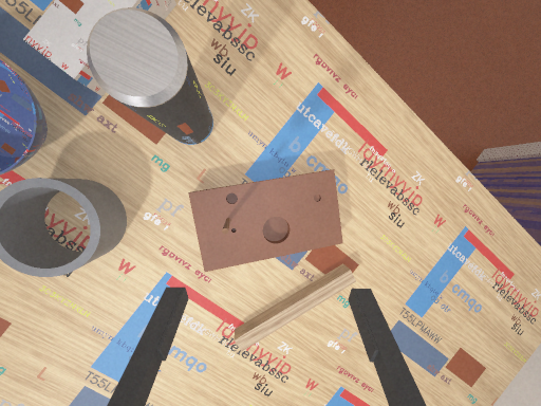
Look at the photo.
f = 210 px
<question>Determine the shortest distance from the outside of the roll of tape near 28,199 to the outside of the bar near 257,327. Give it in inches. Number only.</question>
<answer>7.1</answer>
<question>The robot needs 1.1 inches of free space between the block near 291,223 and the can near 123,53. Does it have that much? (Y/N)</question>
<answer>Y</answer>
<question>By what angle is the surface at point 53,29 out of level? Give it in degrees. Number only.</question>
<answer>0</answer>
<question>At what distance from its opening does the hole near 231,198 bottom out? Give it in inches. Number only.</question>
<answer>0.4</answer>
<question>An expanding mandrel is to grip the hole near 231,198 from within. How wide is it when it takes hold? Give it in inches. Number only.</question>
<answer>0.5</answer>
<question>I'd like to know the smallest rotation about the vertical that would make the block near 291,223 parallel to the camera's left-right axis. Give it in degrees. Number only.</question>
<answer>9</answer>
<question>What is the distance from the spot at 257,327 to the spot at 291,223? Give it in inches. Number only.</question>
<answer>5.4</answer>
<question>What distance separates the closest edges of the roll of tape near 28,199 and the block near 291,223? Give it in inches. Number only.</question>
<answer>3.1</answer>
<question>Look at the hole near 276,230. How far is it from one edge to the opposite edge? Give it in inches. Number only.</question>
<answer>1.3</answer>
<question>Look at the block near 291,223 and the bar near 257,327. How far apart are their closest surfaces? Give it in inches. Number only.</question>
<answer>1.6</answer>
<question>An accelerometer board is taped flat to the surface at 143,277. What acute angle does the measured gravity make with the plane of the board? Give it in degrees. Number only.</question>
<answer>90</answer>
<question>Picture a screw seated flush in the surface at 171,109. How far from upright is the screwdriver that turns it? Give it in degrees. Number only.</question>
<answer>90</answer>
